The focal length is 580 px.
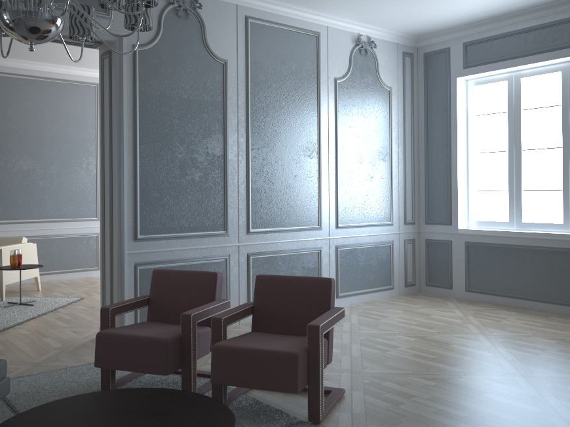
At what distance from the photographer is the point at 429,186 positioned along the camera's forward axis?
619 centimetres

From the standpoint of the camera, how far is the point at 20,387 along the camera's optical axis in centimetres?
329

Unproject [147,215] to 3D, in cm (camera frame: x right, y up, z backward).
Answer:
(-102, -2, -432)

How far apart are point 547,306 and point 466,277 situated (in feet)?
2.76

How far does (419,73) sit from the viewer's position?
6238 millimetres

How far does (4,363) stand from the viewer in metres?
2.55

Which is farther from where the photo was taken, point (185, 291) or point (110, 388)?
point (185, 291)

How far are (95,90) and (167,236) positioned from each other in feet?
13.6

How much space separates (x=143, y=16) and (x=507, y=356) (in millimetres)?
3057

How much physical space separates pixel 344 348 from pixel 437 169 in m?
2.73

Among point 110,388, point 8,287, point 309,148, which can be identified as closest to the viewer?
point 110,388

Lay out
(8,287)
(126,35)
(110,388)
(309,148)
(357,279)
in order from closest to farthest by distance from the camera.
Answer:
(126,35) → (110,388) → (309,148) → (357,279) → (8,287)

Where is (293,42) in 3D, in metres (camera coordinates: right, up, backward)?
(0.07, 1.53, -5.16)

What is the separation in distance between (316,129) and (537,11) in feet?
7.42

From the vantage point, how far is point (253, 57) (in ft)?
16.0

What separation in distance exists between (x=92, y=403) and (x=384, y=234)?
4.04 meters

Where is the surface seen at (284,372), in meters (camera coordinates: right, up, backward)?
(0.00, -0.72, -2.66)

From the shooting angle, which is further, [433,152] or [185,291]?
[433,152]

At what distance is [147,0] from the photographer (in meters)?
2.12

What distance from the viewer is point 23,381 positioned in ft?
11.2

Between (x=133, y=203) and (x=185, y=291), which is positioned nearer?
(x=185, y=291)

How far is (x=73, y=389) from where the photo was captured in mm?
3240

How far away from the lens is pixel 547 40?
5128 millimetres
